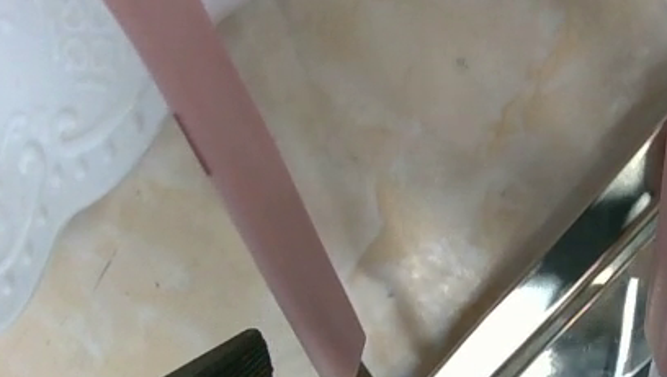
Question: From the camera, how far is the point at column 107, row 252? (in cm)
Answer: ~18.7 centimeters

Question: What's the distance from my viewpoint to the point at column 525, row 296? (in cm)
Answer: ~15.6 centimeters

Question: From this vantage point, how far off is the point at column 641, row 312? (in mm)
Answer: ~152 millimeters

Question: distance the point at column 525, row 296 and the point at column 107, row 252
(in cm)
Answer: ~10.4 centimeters

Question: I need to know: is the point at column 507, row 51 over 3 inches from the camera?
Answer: yes

